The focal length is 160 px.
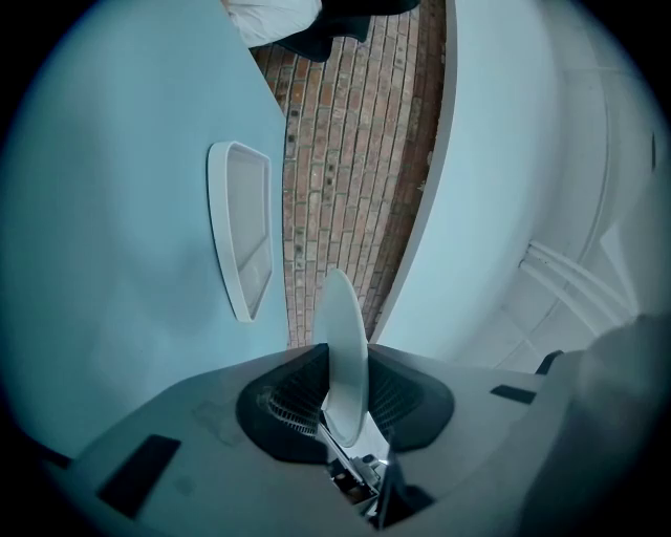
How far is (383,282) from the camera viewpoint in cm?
99.7

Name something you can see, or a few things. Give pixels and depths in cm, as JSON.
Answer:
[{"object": "plate", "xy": [343, 357], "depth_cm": 9.2}, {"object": "tray", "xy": [242, 224], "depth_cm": 25.5}]

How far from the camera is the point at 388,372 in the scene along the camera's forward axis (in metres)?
0.065

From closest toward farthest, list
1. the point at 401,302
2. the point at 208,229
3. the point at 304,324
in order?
the point at 208,229 < the point at 401,302 < the point at 304,324

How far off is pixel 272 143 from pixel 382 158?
0.475 metres

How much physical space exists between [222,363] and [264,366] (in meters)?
0.229

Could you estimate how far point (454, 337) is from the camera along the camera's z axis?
139.5 centimetres

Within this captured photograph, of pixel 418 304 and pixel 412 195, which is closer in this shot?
pixel 412 195

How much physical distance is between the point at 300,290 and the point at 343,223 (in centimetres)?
46.1

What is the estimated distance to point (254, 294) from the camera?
31.3 cm

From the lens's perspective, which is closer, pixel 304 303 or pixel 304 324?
pixel 304 303

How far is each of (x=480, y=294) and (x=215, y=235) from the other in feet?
5.438

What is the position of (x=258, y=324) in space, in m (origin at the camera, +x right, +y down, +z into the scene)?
(-0.218, 0.159, 0.397)

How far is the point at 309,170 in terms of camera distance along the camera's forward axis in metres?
0.611

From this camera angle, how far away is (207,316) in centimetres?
17.1

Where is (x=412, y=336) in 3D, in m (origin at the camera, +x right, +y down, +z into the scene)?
(0.615, 0.573, 1.180)

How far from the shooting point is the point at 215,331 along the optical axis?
7.42 inches

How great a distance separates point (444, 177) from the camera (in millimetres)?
566
